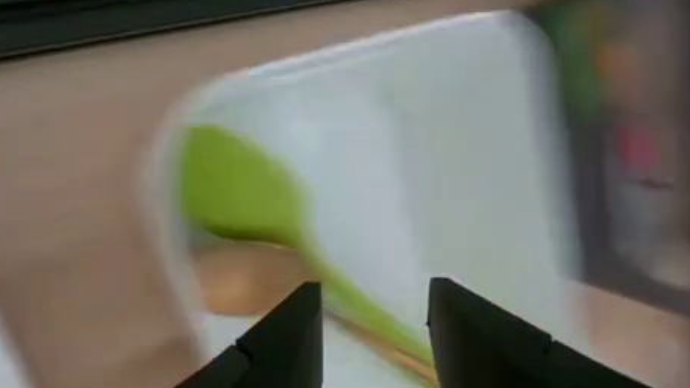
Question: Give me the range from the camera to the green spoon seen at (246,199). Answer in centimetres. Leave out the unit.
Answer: 18.8

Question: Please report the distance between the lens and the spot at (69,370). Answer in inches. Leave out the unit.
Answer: 6.6

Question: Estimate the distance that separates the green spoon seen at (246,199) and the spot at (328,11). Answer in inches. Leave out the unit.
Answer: 3.7

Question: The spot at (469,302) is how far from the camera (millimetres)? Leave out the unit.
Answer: 90

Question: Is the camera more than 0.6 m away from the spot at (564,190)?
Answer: nope

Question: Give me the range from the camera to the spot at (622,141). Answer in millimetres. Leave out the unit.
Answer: 355

